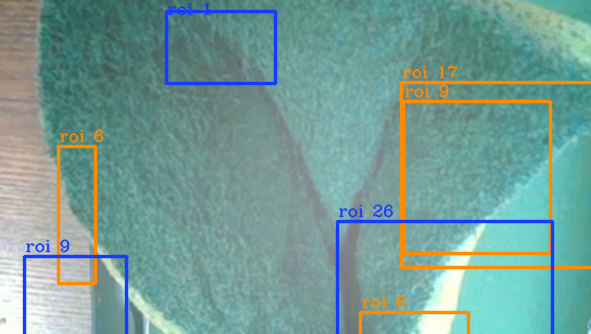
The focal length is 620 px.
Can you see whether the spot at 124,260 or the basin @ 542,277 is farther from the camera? basin @ 542,277
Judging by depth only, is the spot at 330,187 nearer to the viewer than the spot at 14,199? Yes.
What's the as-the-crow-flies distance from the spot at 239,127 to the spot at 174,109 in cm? 0.9
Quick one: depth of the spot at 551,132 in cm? 7.6
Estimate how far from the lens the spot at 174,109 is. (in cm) 8.3
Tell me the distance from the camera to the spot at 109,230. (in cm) 8.6
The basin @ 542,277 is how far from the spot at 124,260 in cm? 18.5
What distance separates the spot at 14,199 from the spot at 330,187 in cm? 19.4
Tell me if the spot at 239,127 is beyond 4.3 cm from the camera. Yes.
